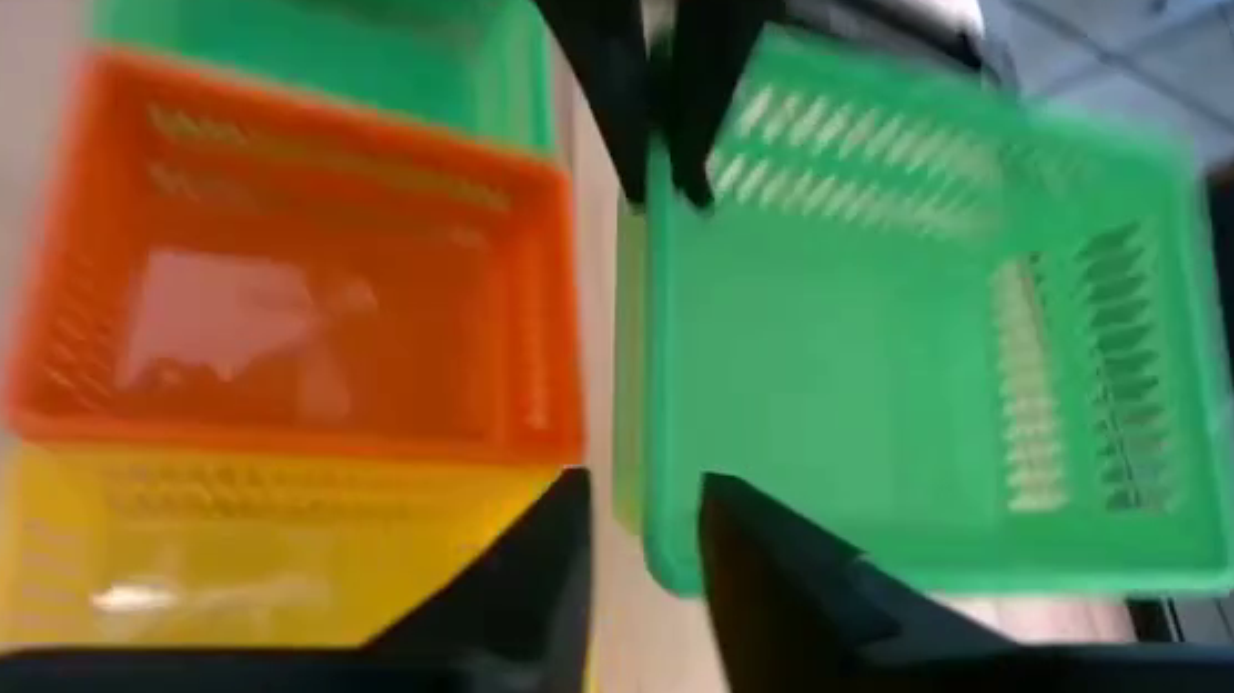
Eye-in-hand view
**Question:** After a pan to centre the orange basket near (302, 292) that goes twice as far as needed, on which side of centre does the orange basket near (302, 292) end up, left or right?
Options: left | right
**Answer:** right

**Question:** Measuring sideways from the orange basket near (302, 292), which edge of the frame, left or right, could a ruler reach only in the longest distance?
Options: right | left
**Answer:** right

